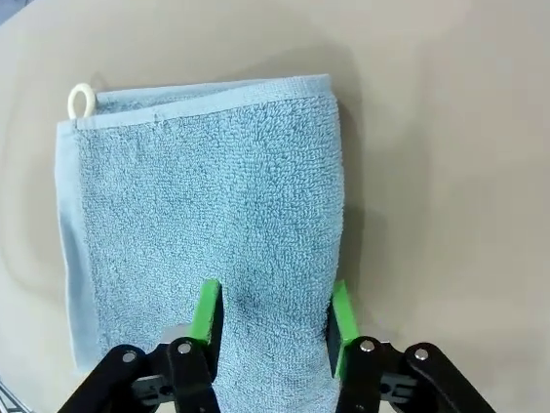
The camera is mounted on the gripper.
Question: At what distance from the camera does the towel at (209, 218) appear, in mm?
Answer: The depth is 161mm.

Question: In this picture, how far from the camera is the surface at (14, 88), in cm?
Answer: Approximately 24.9cm.

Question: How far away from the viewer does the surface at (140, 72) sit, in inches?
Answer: About 7.3in from the camera.

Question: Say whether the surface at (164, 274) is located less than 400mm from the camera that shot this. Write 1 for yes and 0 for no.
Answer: 1

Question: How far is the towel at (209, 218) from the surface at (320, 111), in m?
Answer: Approximately 0.071m.

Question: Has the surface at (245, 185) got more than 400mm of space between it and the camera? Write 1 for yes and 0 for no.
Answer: 0

